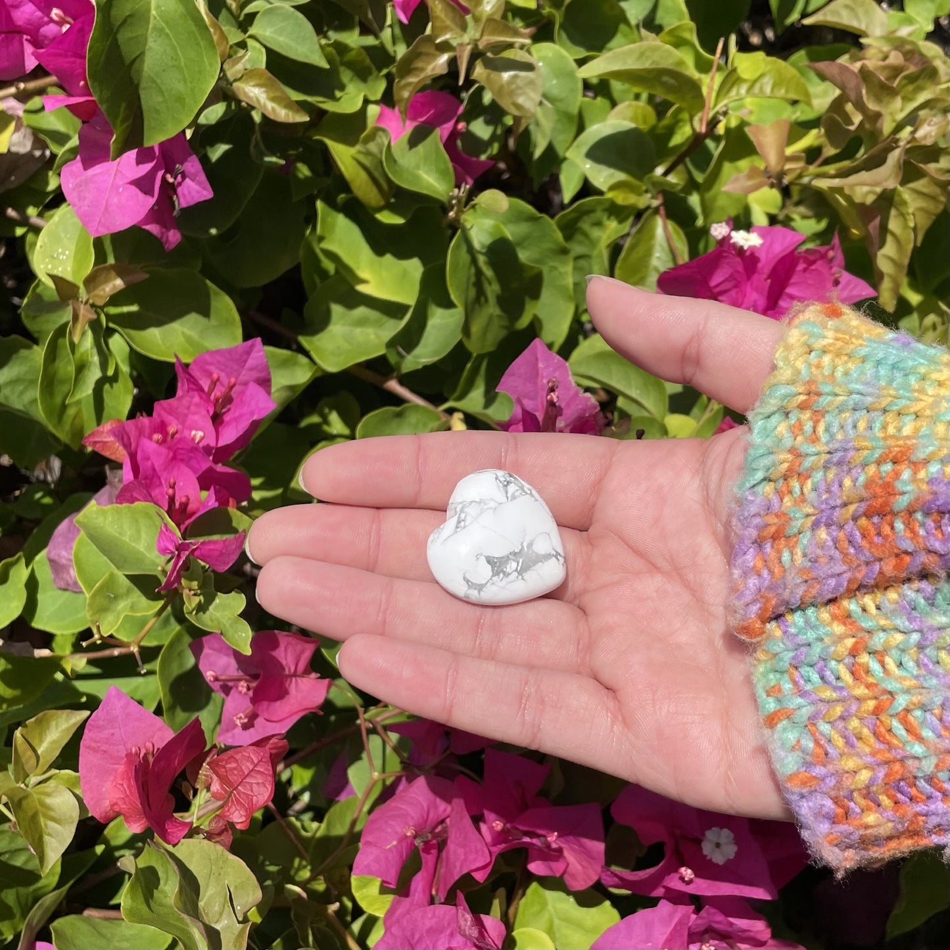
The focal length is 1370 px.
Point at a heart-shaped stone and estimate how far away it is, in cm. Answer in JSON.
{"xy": [497, 542], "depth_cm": 31.0}
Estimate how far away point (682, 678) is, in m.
0.300
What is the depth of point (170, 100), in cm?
26.8
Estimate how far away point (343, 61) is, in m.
0.316
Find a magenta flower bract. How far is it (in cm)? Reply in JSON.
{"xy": [764, 273], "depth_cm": 32.6}
